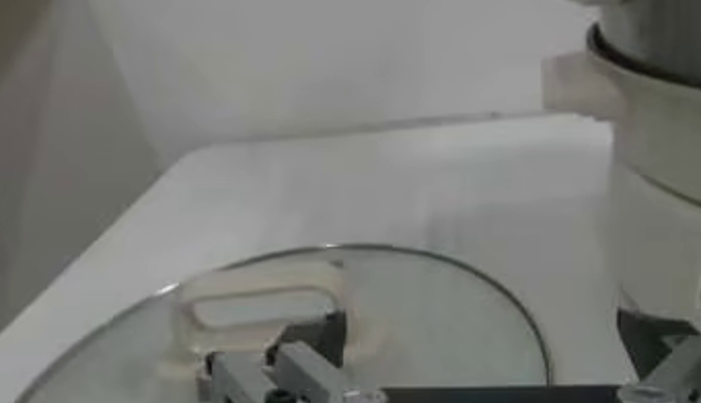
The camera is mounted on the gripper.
| the point at x=105, y=112 depth estimate | 76.8 centimeters |
| range to the point at x=547, y=245 | 45.7 centimeters |
| the point at x=66, y=149 depth (from camera) | 79.5 centimeters |
| farther item, the point at x=484, y=350 vs the point at x=290, y=239 | the point at x=290, y=239 |
